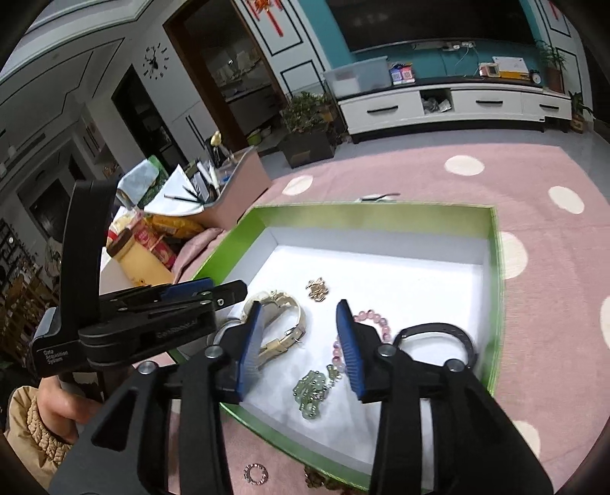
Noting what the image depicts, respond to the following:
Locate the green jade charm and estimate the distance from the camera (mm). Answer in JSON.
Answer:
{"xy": [312, 392], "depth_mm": 166}

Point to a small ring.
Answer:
[256, 473]

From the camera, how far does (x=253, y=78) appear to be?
315.8 centimetres

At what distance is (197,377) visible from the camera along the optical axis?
0.066 m

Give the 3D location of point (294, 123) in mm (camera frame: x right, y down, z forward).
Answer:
(-61, -1024, 1760)

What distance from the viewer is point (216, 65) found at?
2.960 metres

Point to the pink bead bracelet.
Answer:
[377, 320]

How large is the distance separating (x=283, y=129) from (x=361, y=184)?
3302mm

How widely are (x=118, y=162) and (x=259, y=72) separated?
2.661 metres

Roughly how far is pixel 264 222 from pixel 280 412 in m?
0.233

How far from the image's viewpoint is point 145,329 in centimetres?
9.2

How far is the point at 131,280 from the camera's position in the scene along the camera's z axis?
342 mm

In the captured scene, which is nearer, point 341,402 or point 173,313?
point 173,313

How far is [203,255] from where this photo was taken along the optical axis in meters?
0.421

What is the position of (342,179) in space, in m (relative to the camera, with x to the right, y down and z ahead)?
(0.075, -0.125, 0.413)

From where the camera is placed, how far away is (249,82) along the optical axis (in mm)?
3213

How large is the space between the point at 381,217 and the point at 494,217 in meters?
0.107

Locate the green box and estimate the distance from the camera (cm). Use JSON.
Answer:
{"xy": [493, 243], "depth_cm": 13.1}

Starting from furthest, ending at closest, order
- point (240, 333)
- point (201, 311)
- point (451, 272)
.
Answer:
1. point (451, 272)
2. point (201, 311)
3. point (240, 333)

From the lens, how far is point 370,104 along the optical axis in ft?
4.545

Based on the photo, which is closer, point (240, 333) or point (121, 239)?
point (240, 333)
